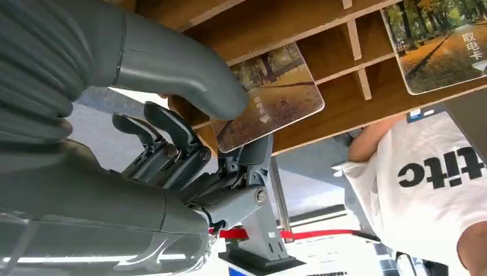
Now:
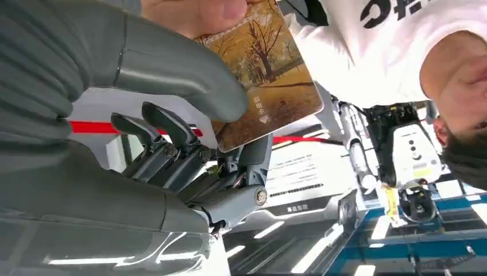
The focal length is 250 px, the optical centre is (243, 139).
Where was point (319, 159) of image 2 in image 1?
[339, 245]
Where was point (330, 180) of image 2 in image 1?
[352, 267]
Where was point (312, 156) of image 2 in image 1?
[332, 239]
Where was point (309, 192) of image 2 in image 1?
out of view
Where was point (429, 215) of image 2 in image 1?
out of view
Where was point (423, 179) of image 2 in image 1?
out of view
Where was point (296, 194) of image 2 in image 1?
out of view
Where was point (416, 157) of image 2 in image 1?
out of view
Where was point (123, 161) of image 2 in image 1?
hidden
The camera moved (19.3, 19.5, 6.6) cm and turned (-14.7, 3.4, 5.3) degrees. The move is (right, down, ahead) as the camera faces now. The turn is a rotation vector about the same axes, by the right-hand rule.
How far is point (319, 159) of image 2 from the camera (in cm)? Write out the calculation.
Match in image 1: (339, 245)
Lens distortion: small
With the camera's turn undone = (339, 245) rotated by (14.7, -3.4, -5.3) degrees = (322, 166)
Disparity in y = 166 - 159 = 7 px, too small to triangulate
Depth: about 740.4 cm
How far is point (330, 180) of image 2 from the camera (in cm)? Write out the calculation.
Match in image 1: (352, 267)
Lens distortion: small
With the camera's turn undone = (352, 267) rotated by (14.7, -3.4, -5.3) degrees = (334, 184)
Disparity in x = 334 - 330 = 4 px, too small to triangulate
Depth: about 722.7 cm
